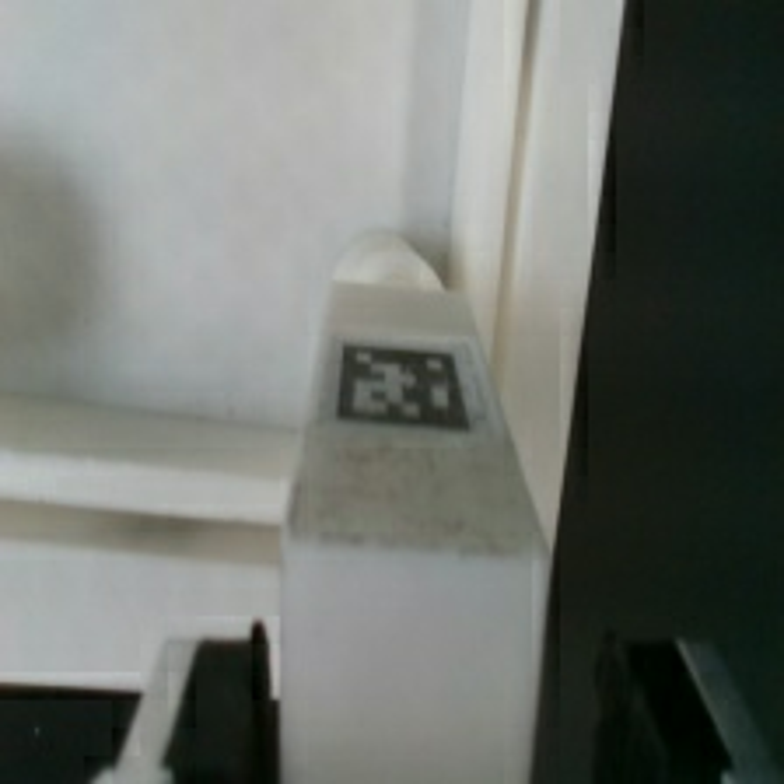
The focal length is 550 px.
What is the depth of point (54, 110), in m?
0.137
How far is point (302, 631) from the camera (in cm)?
6.2
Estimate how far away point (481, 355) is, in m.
0.099
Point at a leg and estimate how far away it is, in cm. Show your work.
Position in the image: (407, 526)
Opposite edges: (288, 510), (533, 510)
Span in pixels = 533 - 288 = 245 px
Real span: about 3.0 cm
Depth = focal length * real span / span in pixels = 550 * 3.0 / 245 = 6.7 cm
